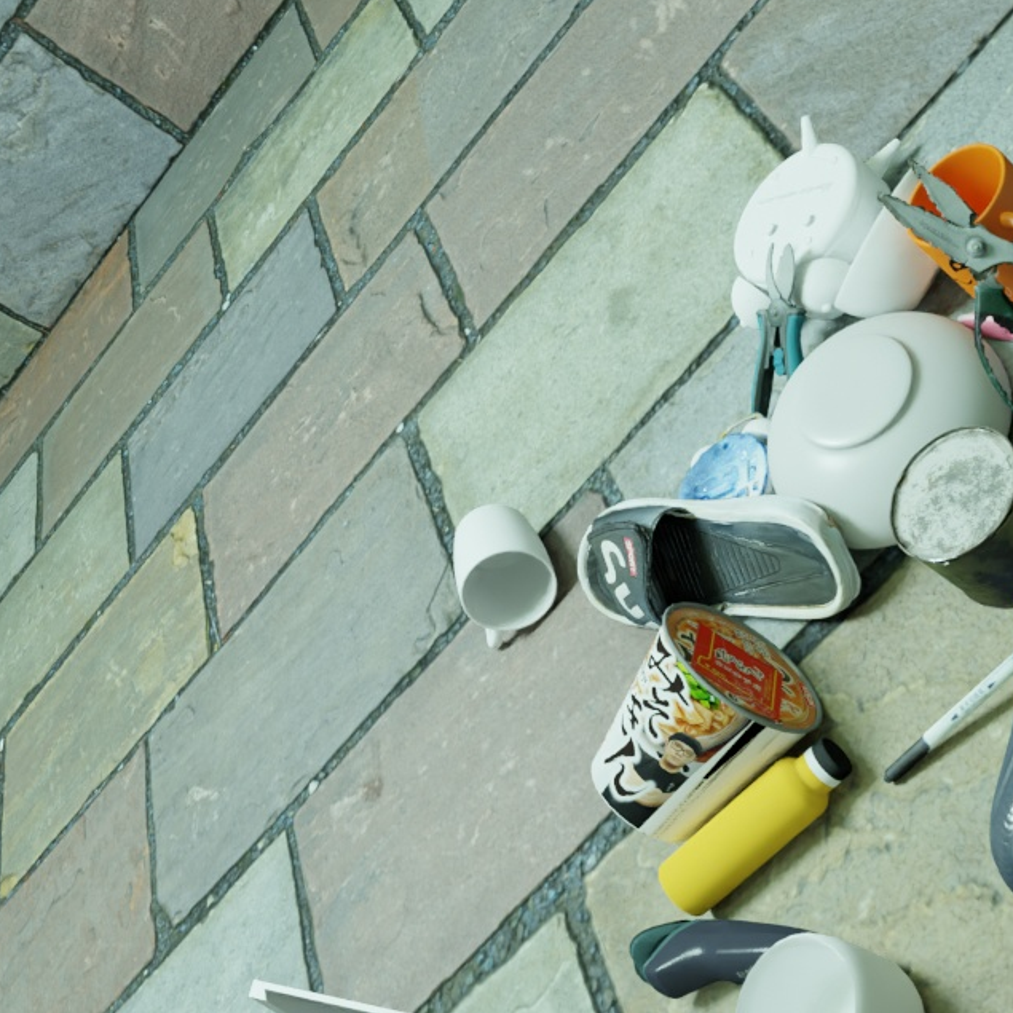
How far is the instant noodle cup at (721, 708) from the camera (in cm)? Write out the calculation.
Opposite edges: (758, 632), (658, 840)
Actual size ≈ 15.3 cm
Apparent size = sqrt((758 - 658)^2 + (840 - 632)^2) = 231 px
Focal length ≈ 1460 px
Distance from the camera = focal length * actual size / apparent size = 1460 * 15.3 / 231 = 96.7 cm
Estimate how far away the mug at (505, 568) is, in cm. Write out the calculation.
Opposite edges: (463, 517), (537, 622)
Actual size ≈ 11.0 cm
Apparent size = sqrt((537 - 463)^2 + (622 - 517)^2) = 128 px
Distance from the camera = focal length * actual size / apparent size = 1460 * 11.0 / 128 = 125.5 cm
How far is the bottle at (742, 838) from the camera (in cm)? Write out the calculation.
Opposite edges: (670, 900), (842, 750)
Actual size ≈ 14.7 cm
Apparent size = sqrt((842 - 670)^2 + (900 - 750)^2) = 228 px
Distance from the camera = focal length * actual size / apparent size = 1460 * 14.7 / 228 = 94.1 cm
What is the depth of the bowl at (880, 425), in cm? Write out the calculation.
Opposite edges: (779, 495), (954, 320)
Actual size ≈ 16.6 cm
Apparent size = sqrt((954 - 779)^2 + (495 - 320)^2) = 247 px
Distance from the camera = focal length * actual size / apparent size = 1460 * 16.6 / 247 = 98.1 cm
